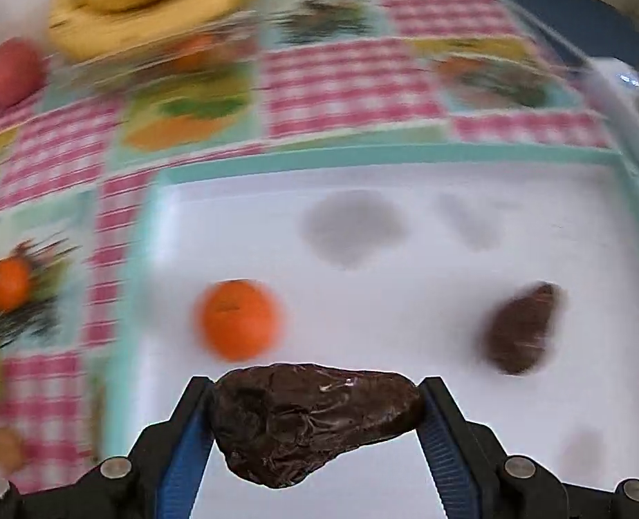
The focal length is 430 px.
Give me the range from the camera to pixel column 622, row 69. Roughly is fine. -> 27 centimeters
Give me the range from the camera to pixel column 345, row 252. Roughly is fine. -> 23 centimeters
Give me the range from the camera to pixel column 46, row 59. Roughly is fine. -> 40 centimeters
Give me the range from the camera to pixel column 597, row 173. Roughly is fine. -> 23 centimeters
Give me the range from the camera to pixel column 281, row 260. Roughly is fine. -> 23 centimeters
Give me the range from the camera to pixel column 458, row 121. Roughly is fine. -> 27 centimeters
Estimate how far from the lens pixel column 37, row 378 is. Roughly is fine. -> 21 centimeters
